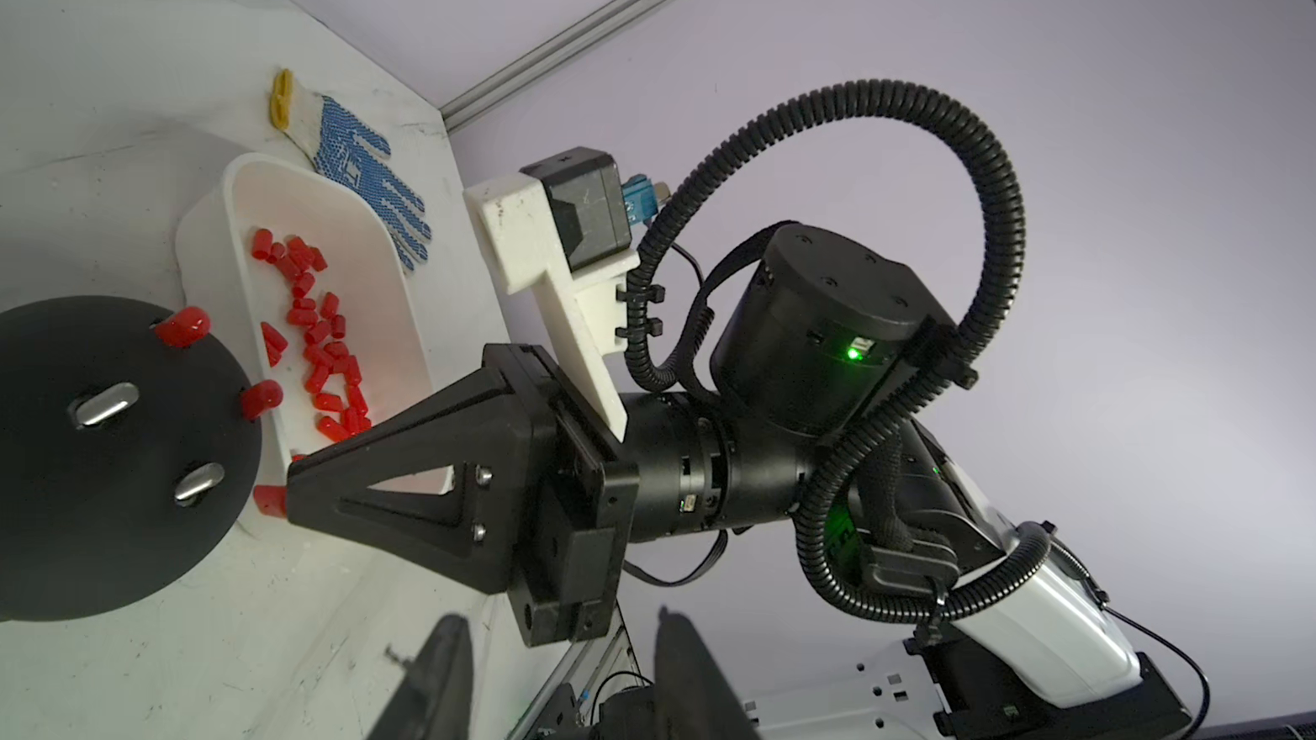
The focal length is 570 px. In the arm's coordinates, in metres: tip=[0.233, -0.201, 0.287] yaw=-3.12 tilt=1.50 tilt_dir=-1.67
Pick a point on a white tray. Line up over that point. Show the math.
White tray: at (269, 193)
Going straight down, the gripper lands at: (574, 646)
Offset right in the image ~ -0.047 m
Offset up in the image ~ 0.346 m
Image right, in the arm's axes = (cos(yaw), sin(yaw)) = (cos(-3.12), sin(-3.12)) = (-1.000, -0.022)
Image up, in the arm's axes = (-sin(yaw), cos(yaw)) = (0.022, -1.000)
Move = offset right * image right + offset up * image up = -0.047 * (-1.000, -0.022) + 0.346 * (0.022, -1.000) = (0.055, -0.345) m
New position = tip + move = (0.233, -0.201) + (0.055, -0.345) = (0.288, -0.546) m
Length of the move = sqrt(0.055**2 + (-0.345)**2) = 0.349 m
Lined up already (within 0.02 m)? 0.349 >= 0.02, so no
